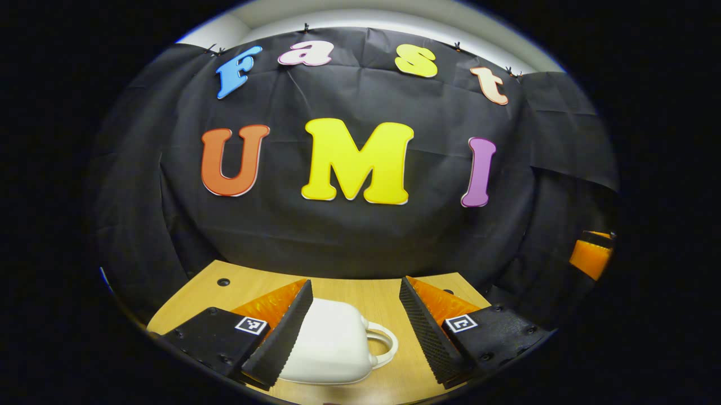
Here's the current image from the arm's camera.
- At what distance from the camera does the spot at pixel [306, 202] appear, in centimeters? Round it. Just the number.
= 54
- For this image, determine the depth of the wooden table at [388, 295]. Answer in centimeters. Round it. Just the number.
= 54
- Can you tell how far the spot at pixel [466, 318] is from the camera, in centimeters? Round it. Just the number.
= 6
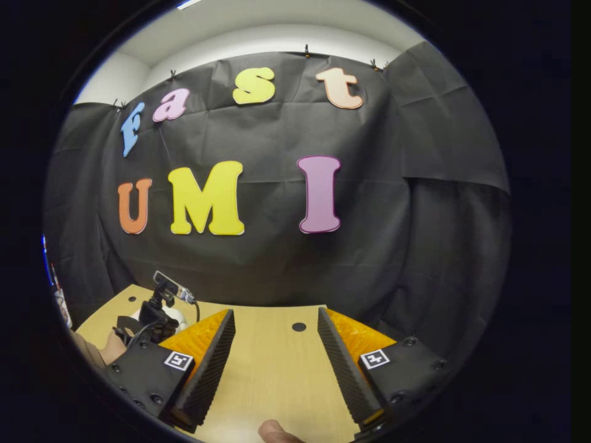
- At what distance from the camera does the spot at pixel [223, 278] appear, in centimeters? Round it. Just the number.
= 73
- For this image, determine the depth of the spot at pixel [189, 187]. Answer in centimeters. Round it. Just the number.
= 67
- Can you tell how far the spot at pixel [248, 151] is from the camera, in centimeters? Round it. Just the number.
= 68
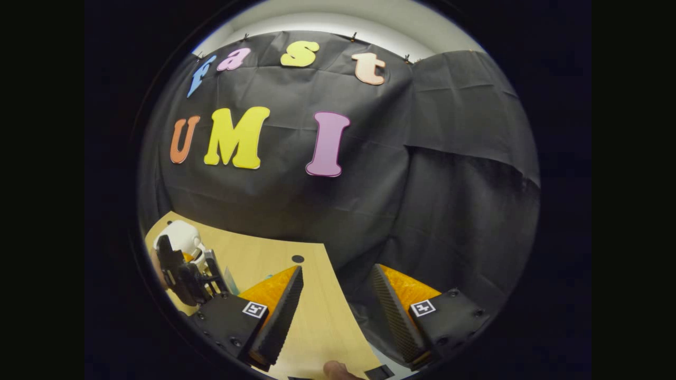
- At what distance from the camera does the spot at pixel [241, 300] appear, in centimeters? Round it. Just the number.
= 6
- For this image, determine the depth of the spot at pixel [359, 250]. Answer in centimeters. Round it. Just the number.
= 94
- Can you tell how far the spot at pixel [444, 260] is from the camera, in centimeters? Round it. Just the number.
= 64
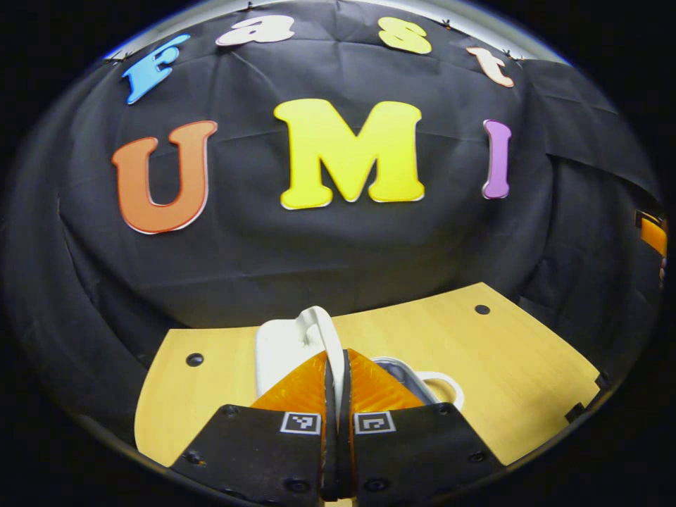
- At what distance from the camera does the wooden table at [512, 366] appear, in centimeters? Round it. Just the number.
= 35
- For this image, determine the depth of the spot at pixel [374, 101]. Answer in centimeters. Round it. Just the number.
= 40
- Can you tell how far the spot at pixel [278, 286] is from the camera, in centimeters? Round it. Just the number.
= 53
